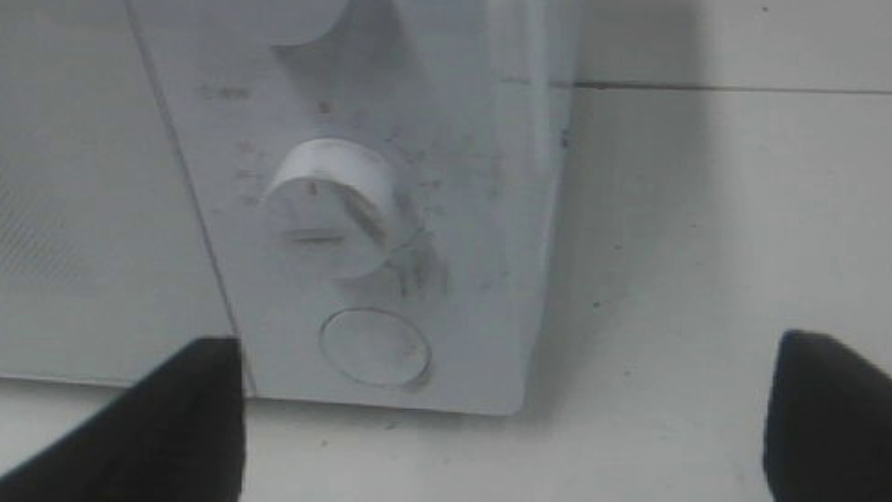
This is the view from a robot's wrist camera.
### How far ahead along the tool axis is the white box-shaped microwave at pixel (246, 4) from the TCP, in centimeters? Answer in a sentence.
To be level with the white box-shaped microwave at pixel (246, 4), the gripper must still advance 10.8 centimeters.

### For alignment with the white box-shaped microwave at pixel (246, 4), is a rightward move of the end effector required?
No.

